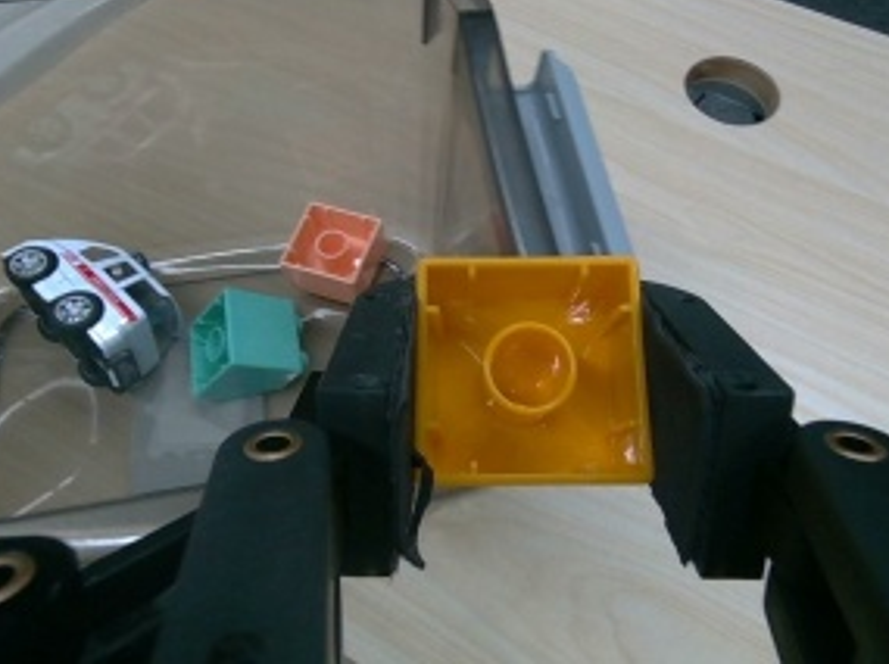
Is the salmon brick located at (x=338, y=247) more than 1 centimeter wide from edge to edge?
[A] Yes [B] No
[A] Yes
Camera stays still; the green brick located at (x=244, y=344) moves. Right or left to be horizontally centred?
[A] right [B] left
[A] right
Is the green brick located at (x=244, y=344) positioned on the right or on the left of the yellow brick located at (x=534, y=372), as seen in the image?
[A] left [B] right
[A] left
